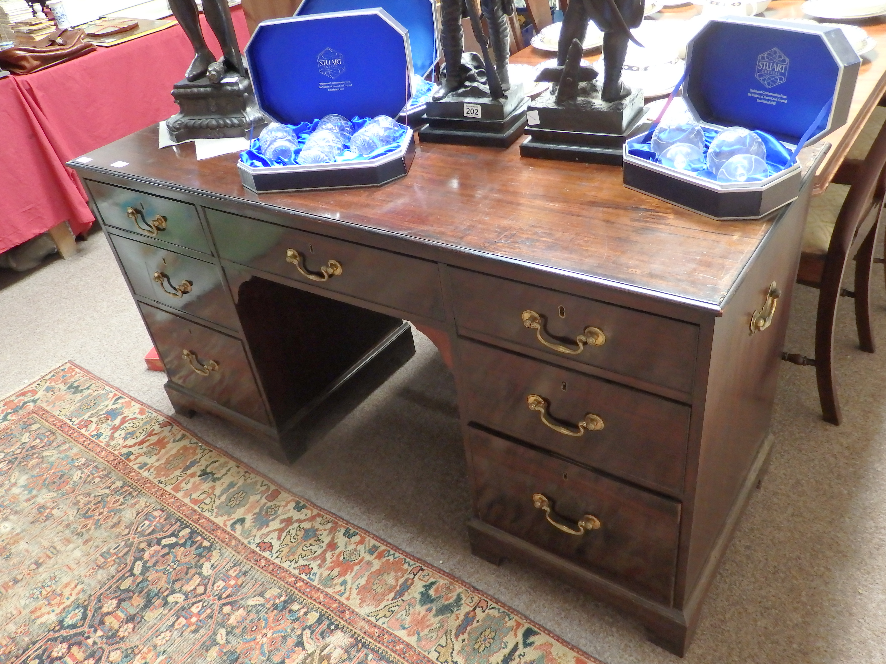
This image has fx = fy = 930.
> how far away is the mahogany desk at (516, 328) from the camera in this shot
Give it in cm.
Around 182.0 centimetres
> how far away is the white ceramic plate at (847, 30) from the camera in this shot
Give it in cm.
Around 255.0 centimetres
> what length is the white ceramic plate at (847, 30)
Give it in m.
Around 0.254 metres
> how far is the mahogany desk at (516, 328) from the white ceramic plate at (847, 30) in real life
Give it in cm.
Around 146.4 centimetres
